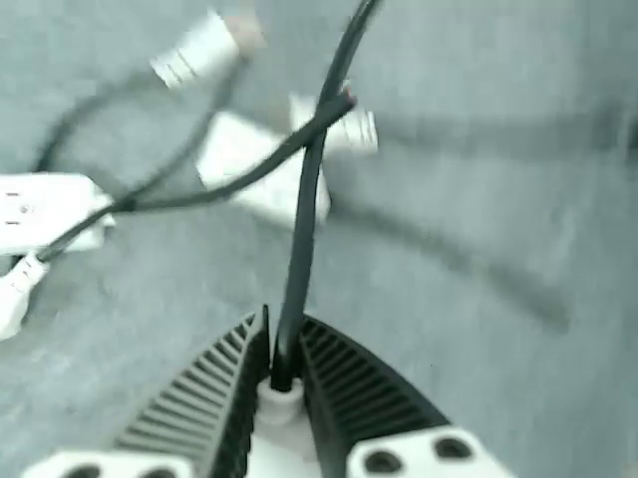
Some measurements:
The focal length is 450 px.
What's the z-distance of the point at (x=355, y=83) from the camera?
22.7 centimetres
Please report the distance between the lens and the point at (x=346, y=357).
10.6 centimetres
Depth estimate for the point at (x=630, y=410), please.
21.2 centimetres
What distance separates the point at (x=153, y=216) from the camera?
21.0 centimetres
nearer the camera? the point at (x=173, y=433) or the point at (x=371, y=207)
the point at (x=173, y=433)
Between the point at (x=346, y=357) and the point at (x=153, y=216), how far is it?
13.9 centimetres
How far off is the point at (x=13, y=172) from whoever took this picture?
20.9 centimetres
